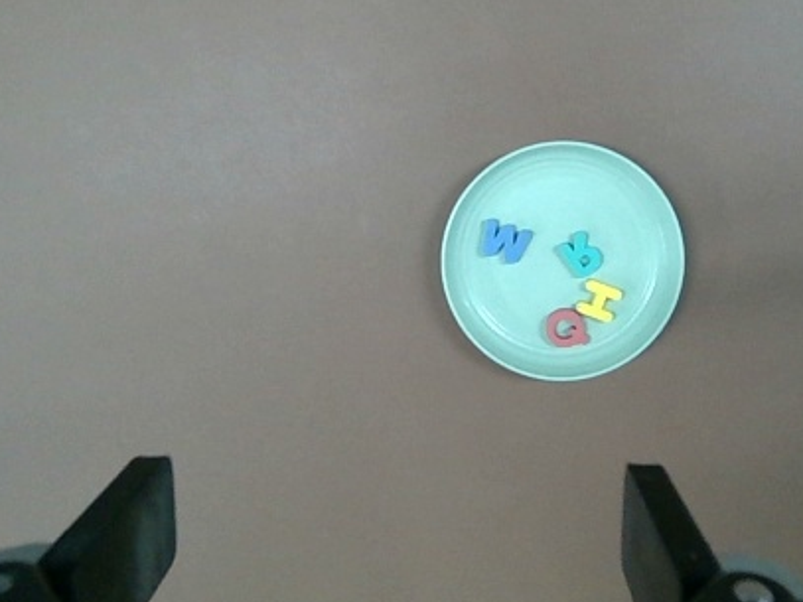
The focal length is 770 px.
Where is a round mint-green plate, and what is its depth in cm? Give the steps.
Position in the image: (557, 190)
Opposite edges: (442, 260), (683, 260)
Apparent size = 683 - 442 = 241 px
Actual size: about 19.8 cm
Distance = focal length * actual size / apparent size = 770 * 19.8 / 241 = 63.3 cm
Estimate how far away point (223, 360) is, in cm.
68.1
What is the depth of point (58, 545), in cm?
11.7
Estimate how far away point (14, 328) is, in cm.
68.9
